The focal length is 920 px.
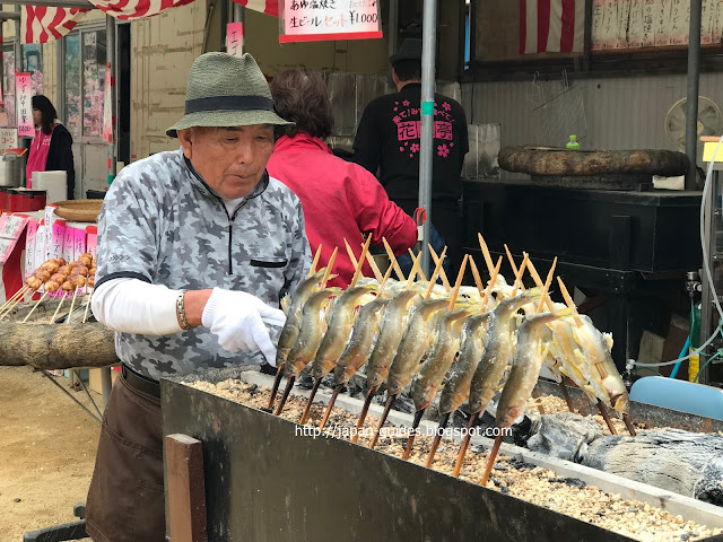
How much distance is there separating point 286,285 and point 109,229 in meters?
0.65

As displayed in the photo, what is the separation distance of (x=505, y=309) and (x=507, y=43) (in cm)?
689

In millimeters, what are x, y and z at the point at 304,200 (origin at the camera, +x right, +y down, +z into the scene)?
(-249, -308, 3998)

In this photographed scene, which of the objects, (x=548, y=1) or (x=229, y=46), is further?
(x=548, y=1)

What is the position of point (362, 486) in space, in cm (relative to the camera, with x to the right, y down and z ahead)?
(0, 47, 201)

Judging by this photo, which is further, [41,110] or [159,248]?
[41,110]

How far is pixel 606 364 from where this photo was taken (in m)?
2.10

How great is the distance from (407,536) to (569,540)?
43cm

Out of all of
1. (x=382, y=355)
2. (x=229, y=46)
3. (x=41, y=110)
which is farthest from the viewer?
(x=41, y=110)

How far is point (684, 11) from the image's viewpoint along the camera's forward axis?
274 inches

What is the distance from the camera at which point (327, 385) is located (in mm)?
2680

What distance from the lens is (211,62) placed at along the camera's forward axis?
266cm

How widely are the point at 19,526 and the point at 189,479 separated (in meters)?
2.73

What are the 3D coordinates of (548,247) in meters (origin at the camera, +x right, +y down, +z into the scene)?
(1.24, -0.15, 6.08)

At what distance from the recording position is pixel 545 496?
5.99 feet

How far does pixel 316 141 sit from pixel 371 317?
1966 mm

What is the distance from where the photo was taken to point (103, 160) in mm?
11883

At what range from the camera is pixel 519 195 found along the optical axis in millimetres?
6309

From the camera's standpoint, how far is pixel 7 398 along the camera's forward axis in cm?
688

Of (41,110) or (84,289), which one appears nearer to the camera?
(84,289)

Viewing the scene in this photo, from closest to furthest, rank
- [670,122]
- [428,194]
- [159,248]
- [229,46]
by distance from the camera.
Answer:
[159,248]
[428,194]
[229,46]
[670,122]

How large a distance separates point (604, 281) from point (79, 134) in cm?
895

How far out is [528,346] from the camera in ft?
6.26
